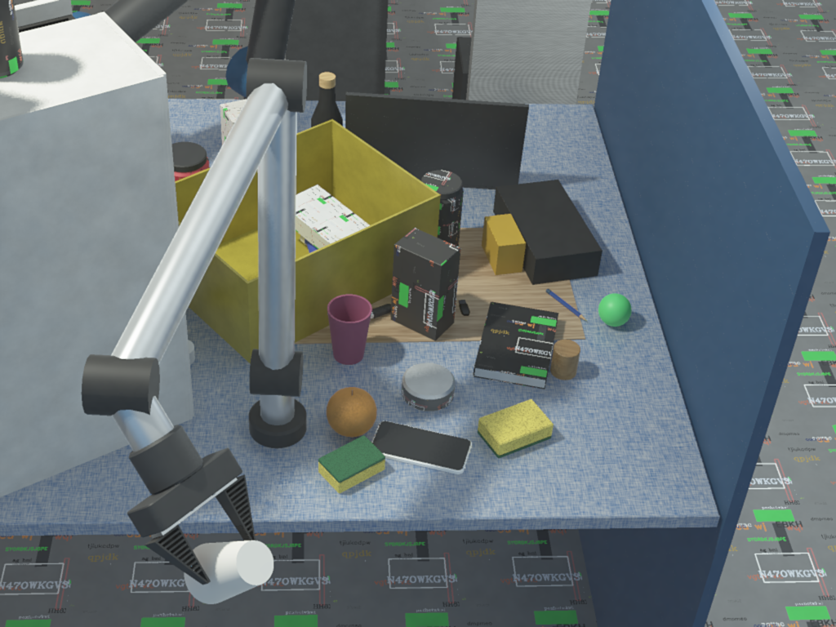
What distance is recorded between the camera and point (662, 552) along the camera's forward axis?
2.271 meters

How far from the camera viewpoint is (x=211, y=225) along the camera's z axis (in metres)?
1.564

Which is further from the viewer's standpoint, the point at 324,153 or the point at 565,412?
the point at 324,153

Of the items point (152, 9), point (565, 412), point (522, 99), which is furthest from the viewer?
point (522, 99)

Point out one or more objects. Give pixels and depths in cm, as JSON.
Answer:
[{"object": "pencil", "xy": [565, 304], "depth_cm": 227.6}, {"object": "plug", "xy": [380, 310], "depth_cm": 222.6}]

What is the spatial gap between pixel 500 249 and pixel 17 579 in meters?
1.321

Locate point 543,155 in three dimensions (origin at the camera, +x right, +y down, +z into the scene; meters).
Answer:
(0.255, -0.322, 2.651)

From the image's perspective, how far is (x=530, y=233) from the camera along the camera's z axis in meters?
2.340

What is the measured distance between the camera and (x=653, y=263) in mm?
2333

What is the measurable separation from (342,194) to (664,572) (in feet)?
2.976

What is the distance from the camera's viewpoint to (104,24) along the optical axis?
173.0cm

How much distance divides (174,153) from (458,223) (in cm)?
52.3

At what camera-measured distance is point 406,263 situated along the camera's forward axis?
6.997 feet

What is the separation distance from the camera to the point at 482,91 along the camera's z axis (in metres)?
3.417

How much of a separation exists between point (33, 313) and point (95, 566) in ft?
4.123

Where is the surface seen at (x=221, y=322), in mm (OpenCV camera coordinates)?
(-324, 14, 2148)

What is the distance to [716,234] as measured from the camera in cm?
196.8

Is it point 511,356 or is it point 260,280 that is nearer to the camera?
point 260,280
